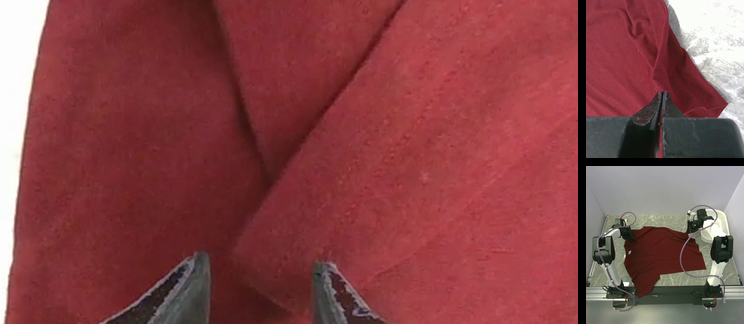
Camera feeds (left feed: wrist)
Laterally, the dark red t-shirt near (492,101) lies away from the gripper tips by 5.9 centimeters right.
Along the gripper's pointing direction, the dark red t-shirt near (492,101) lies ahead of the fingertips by 4.0 centimeters.
